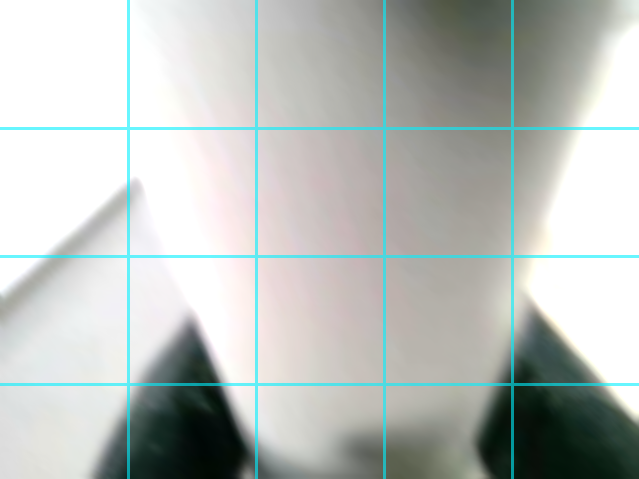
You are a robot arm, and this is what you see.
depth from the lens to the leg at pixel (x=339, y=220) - 5 cm
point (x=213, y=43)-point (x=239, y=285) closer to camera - point (x=213, y=43)
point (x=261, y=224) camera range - 6 cm
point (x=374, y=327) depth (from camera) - 6 cm
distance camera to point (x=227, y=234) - 7 cm
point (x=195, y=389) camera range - 7 cm
